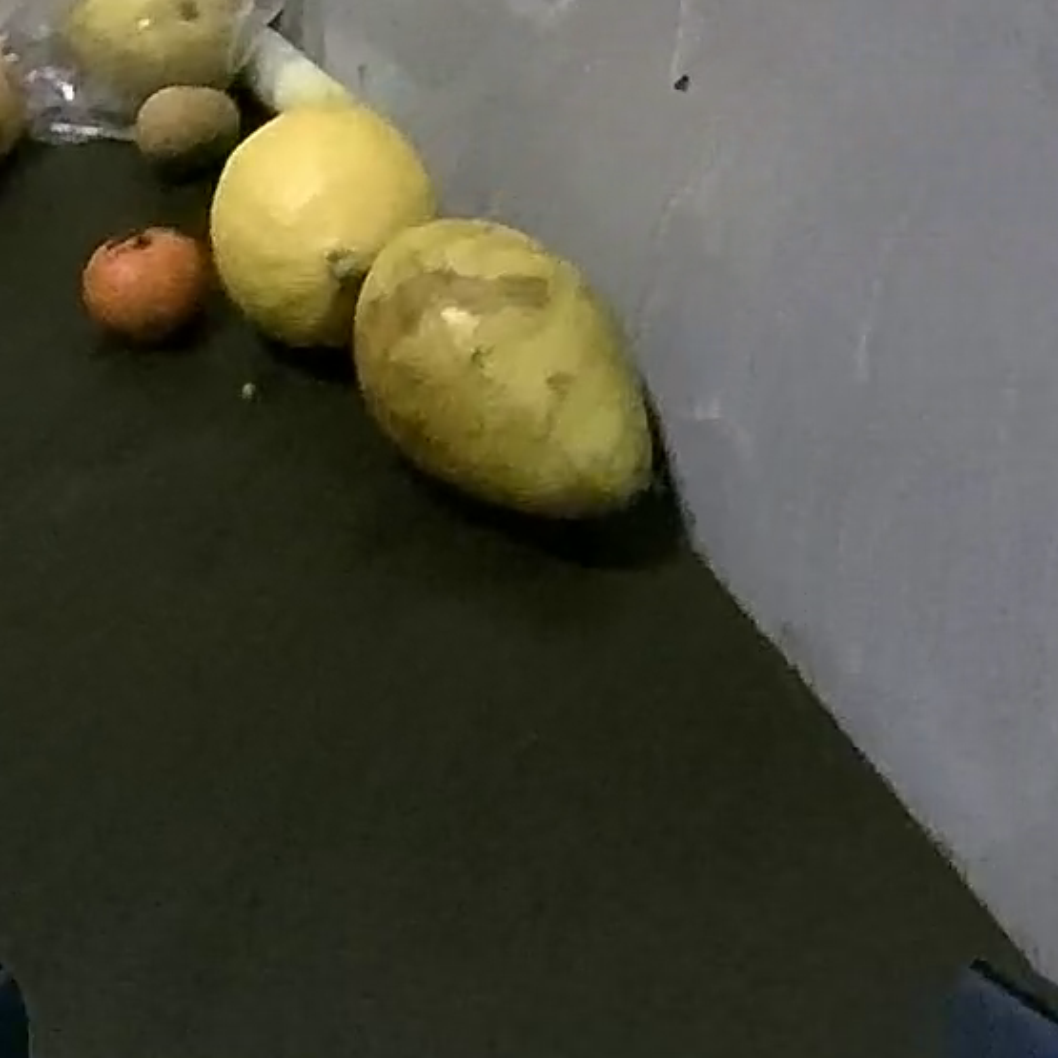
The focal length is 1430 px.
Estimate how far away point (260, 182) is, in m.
0.30
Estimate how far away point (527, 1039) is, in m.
0.21
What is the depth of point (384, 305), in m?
0.27
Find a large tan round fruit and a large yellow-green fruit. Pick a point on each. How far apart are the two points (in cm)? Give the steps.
Large tan round fruit: at (315, 187), depth ≈ 29.8 cm
Large yellow-green fruit: at (494, 366), depth ≈ 26.5 cm
Difference in the image plane ≈ 6.1 cm
Depth difference = 29.8 - 26.5 = 3.3 cm
Straight-line distance = sqrt(difference in the image plane^2 + depth difference^2) = sqrt(6.1^2 + 3.3^2) = 6.9 cm
